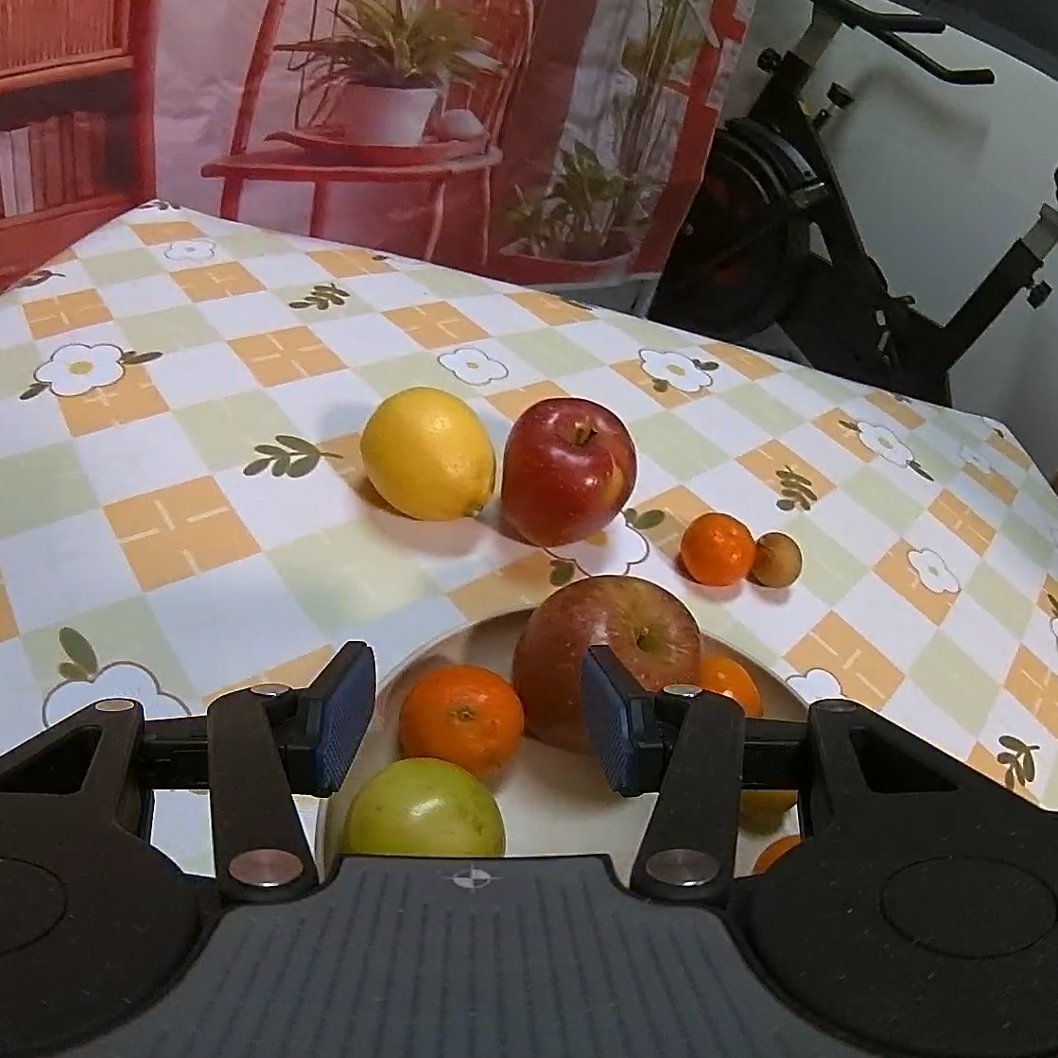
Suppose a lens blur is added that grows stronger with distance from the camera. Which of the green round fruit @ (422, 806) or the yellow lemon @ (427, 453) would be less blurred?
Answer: the green round fruit
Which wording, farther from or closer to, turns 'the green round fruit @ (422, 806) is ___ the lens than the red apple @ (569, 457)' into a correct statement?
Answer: closer to
